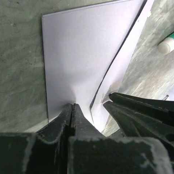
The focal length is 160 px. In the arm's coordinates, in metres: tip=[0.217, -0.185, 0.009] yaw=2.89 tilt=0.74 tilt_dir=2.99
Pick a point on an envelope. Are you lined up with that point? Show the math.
Envelope: pixel (78, 54)
Going straight down, the gripper lands at: (70, 103)
Offset right in the picture: about 0.009 m
Offset up in the picture: about 0.054 m
Picture right, in the arm's axes = (cos(yaw), sin(yaw)) = (cos(2.89), sin(2.89)) = (-0.969, 0.249)
Picture up, in the arm's axes = (-sin(yaw), cos(yaw)) = (-0.249, -0.969)
Move = offset right * picture right + offset up * picture up = 0.009 * (-0.969, 0.249) + 0.054 * (-0.249, -0.969) = (-0.022, -0.050) m
New position = tip + move = (0.217, -0.185) + (-0.022, -0.050) = (0.195, -0.235) m
Distance to move = sqrt((-0.022)^2 + (-0.050)^2) = 0.055 m
Lined up (within 0.02 m)? 0.055 >= 0.02, so no
